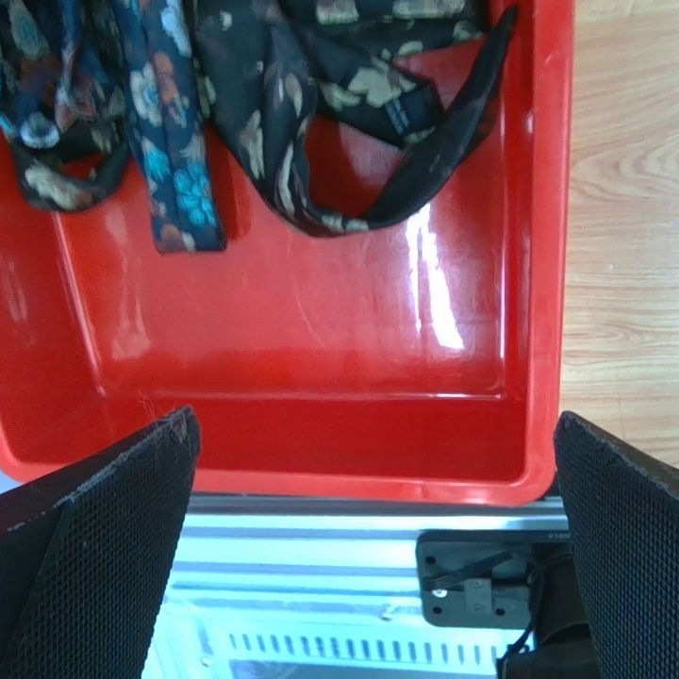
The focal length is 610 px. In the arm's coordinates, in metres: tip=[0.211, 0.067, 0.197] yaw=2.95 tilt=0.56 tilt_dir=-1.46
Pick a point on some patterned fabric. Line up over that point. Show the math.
Patterned fabric: pixel (291, 55)
Where the gripper would land: (443, 263)
Error right in the image ~ -0.071 m
Error up in the image ~ 0.097 m
Image right, in the arm's axes = (cos(yaw), sin(yaw)) = (cos(2.95), sin(2.95)) = (-0.982, 0.190)
Image up, in the arm's axes = (-sin(yaw), cos(yaw)) = (-0.190, -0.982)
Move = error right * image right + error up * image up = -0.071 * (-0.982, 0.190) + 0.097 * (-0.190, -0.982) = (0.051, -0.109) m
New position = tip + move = (0.211, 0.067) + (0.051, -0.109) = (0.262, -0.042) m
Length of the move = sqrt(0.051**2 + (-0.109)**2) = 0.120 m
Already lined up (within 0.02 m)? 0.120 >= 0.02, so no
